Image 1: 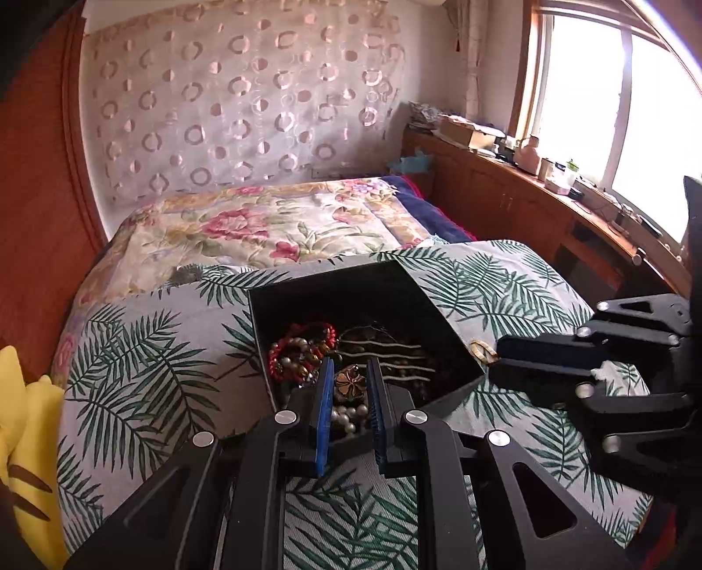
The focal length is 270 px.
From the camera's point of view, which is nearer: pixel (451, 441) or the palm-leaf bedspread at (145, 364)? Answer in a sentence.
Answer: Pretty sure it's pixel (451, 441).
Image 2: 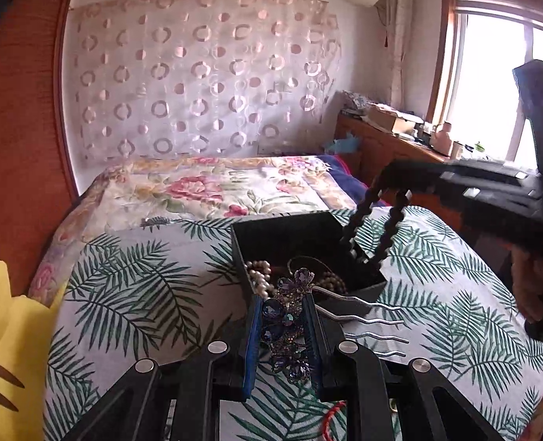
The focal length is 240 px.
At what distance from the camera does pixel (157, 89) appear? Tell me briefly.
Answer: Around 155 cm.
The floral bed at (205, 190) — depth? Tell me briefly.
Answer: Looks like 106 cm.
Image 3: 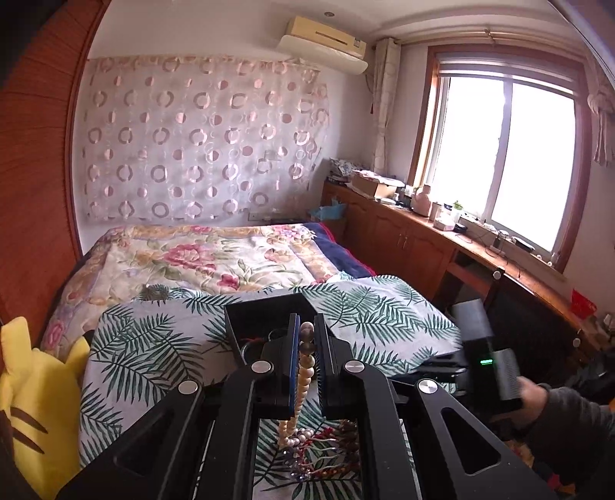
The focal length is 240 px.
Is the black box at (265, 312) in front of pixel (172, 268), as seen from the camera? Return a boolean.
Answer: true
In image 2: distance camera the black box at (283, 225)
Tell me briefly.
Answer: Somewhere near 29 cm.
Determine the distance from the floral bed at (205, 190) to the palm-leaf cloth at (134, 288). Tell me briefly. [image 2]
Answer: About 86 cm.
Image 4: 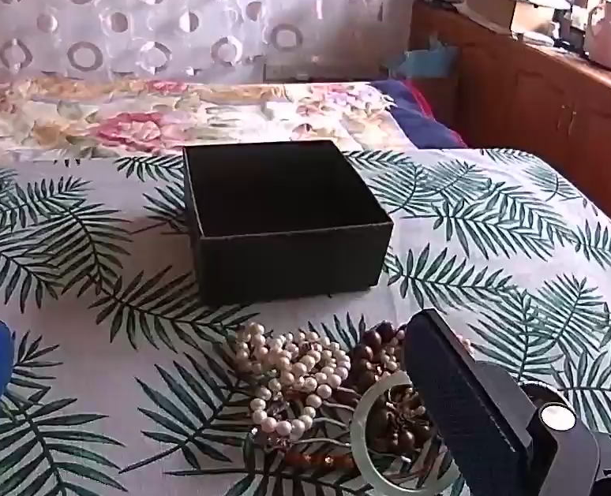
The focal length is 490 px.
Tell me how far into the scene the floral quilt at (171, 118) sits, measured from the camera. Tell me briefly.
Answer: 126 cm from the camera.
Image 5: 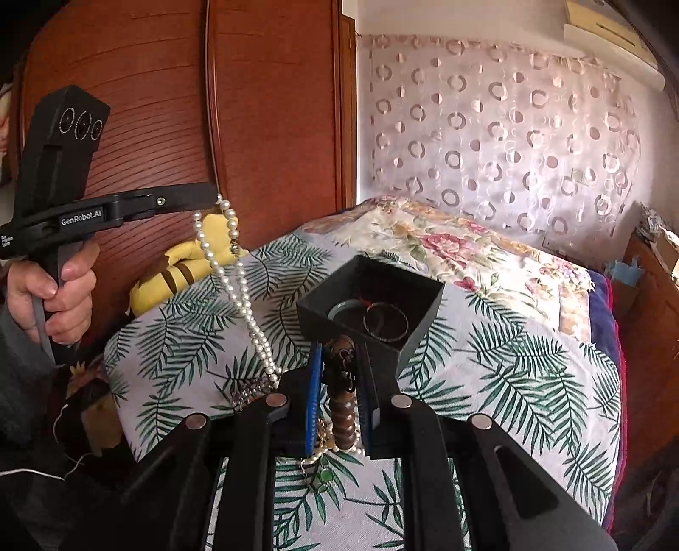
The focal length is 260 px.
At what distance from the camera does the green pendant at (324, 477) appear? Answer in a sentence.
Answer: I'd say 18 cm.
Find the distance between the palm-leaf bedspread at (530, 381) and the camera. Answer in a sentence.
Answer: The depth is 23 cm.
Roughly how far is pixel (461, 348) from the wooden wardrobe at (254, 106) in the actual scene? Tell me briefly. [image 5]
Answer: Just about 105 cm.
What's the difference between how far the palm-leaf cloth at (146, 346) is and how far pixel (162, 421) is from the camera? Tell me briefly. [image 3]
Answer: Approximately 23 cm.
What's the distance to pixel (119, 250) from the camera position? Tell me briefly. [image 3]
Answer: 90 cm, roughly.
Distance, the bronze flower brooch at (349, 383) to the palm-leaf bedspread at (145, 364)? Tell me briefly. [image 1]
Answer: Best guess: 19 cm.
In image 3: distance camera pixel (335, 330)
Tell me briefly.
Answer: 39 cm from the camera.
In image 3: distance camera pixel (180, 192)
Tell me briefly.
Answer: Looks like 176 cm.
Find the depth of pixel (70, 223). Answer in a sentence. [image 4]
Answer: I'd estimate 37 cm.
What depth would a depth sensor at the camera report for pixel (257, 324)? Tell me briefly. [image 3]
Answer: Estimated at 35 cm.
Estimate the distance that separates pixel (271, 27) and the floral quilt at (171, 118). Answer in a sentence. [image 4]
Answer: The distance is about 106 cm.
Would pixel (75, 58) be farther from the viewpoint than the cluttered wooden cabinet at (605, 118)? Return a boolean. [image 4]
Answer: true
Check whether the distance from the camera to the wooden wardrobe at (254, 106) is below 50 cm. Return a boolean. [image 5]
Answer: false
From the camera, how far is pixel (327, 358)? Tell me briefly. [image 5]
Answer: Approximately 11 cm.
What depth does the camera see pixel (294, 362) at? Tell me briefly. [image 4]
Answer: Depth: 27 cm.
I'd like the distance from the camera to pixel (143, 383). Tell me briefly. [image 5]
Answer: 25 cm from the camera.
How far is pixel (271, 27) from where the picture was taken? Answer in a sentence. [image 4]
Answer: The camera is 206 cm from pixel (271, 27).
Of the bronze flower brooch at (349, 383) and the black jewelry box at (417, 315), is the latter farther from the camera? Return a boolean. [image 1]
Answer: true
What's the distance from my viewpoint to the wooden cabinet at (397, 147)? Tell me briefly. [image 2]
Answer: 150 cm, roughly.
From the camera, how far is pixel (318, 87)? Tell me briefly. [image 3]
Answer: 179 cm.
